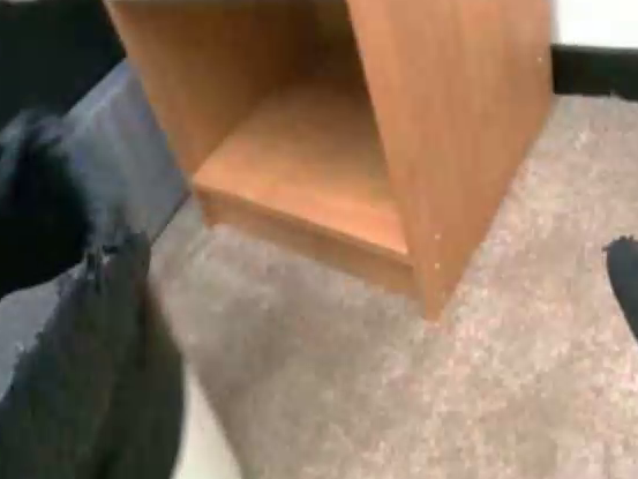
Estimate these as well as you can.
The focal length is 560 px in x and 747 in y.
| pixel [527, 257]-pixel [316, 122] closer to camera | pixel [527, 257] |
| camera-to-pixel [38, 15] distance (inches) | 28.5 |
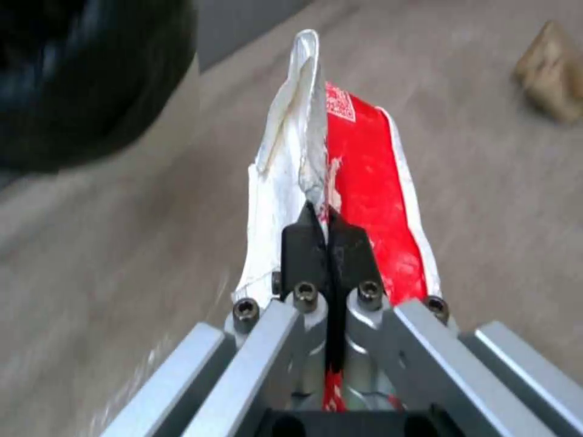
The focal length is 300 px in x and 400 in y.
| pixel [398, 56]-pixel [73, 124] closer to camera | pixel [73, 124] |
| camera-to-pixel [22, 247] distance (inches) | 19.7 |
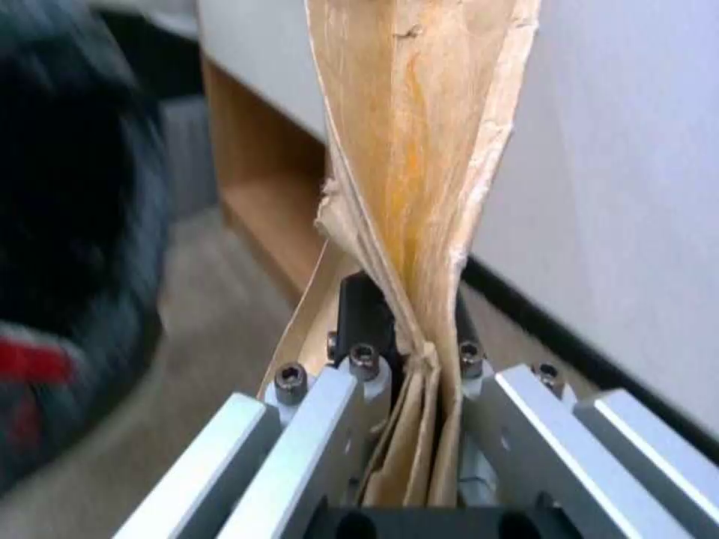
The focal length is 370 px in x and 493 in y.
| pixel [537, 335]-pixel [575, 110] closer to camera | pixel [575, 110] |
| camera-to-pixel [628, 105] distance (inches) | 18.3 |
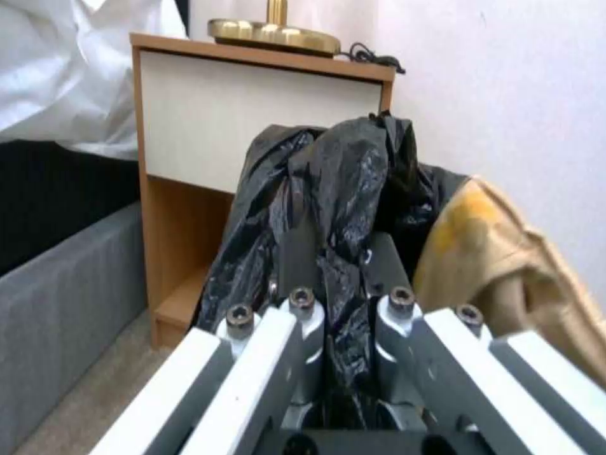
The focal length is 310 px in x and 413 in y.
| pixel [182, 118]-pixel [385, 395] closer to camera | pixel [385, 395] |
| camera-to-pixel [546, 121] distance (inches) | 25.4 |
